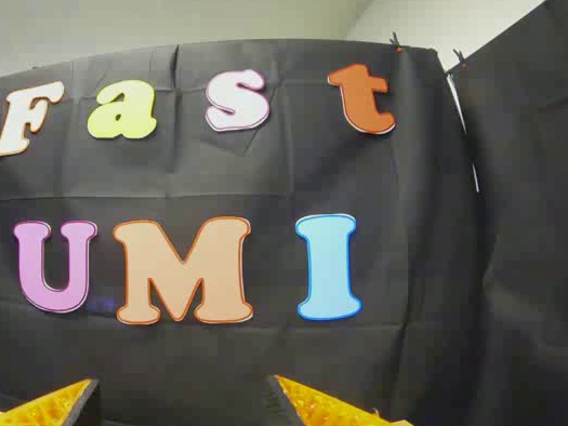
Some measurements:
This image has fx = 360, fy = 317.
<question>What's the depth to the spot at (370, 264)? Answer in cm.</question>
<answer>The spot at (370, 264) sits about 87.8 cm away.</answer>
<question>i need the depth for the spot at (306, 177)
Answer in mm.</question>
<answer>Close to 941 mm.</answer>
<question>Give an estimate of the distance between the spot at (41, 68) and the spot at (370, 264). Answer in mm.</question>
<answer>The distance is about 1356 mm.</answer>
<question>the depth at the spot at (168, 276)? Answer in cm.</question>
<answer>Roughly 83.5 cm from the viewpoint.</answer>
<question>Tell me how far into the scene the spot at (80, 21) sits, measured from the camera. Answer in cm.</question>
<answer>Approximately 187.5 cm.</answer>
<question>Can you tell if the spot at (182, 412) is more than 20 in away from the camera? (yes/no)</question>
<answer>yes</answer>
